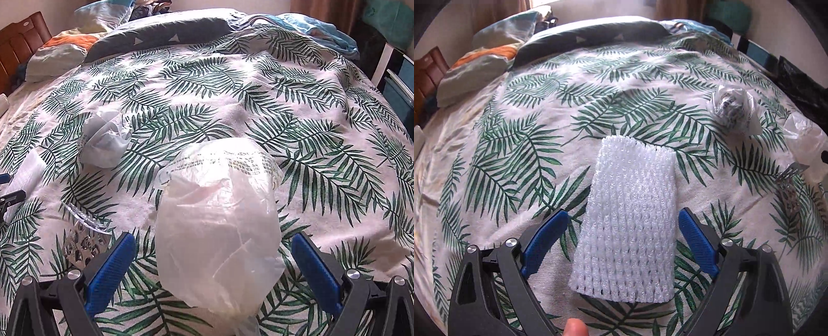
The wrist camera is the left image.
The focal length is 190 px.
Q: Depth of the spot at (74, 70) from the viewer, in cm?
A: 60.8
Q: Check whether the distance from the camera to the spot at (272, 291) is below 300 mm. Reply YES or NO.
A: YES.
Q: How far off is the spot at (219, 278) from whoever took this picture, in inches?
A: 3.3
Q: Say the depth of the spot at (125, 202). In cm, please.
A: 19.7
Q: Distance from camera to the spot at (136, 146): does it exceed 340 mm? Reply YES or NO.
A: NO.
